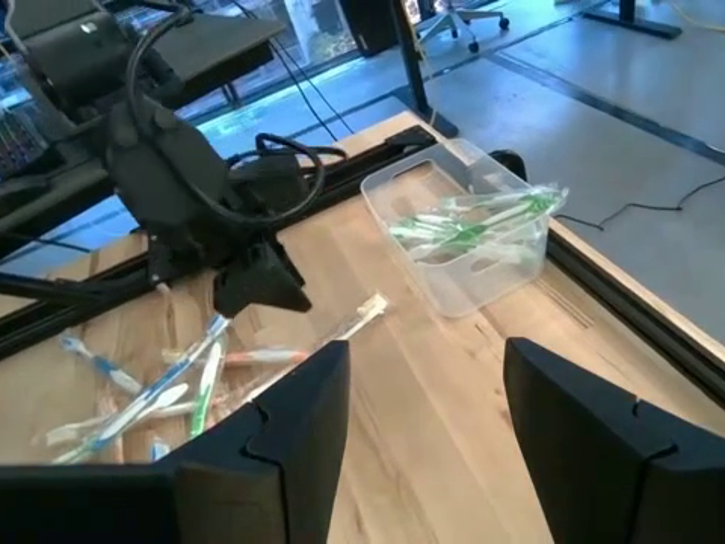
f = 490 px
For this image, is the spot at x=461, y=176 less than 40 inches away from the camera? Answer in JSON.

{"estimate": true}

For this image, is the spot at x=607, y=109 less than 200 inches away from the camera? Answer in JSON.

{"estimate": true}

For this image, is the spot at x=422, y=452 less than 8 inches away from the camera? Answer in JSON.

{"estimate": false}

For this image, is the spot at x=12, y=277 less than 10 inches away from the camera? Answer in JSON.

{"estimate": false}

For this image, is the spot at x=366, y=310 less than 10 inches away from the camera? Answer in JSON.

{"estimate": false}

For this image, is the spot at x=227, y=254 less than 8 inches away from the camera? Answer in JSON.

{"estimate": false}

